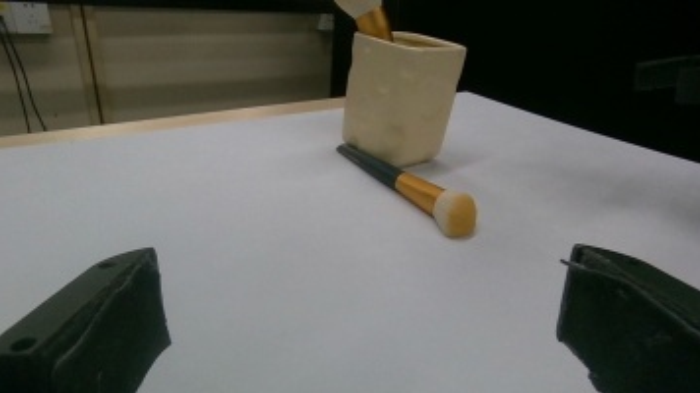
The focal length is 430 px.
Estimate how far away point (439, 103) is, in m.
0.384
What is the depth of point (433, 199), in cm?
32.6
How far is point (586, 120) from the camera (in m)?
0.856
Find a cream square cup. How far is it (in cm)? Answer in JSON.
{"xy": [404, 75], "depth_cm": 35.3}
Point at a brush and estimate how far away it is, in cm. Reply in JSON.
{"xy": [447, 205], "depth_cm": 31.1}
